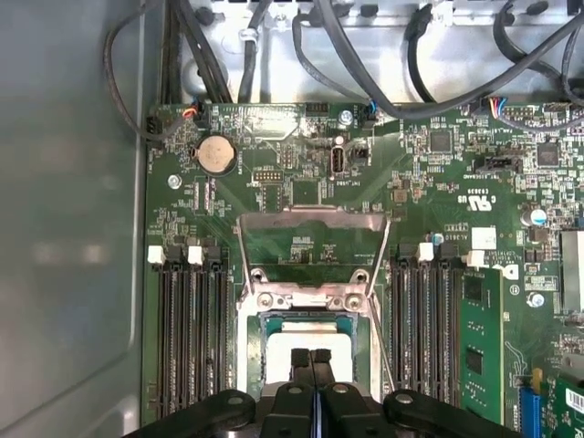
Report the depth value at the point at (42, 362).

0.124 m.

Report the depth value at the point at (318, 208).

0.195 m.

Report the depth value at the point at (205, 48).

0.212 m.

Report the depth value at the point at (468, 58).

0.214 m.

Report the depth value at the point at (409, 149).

0.198 m.

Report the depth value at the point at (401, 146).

0.198 m.

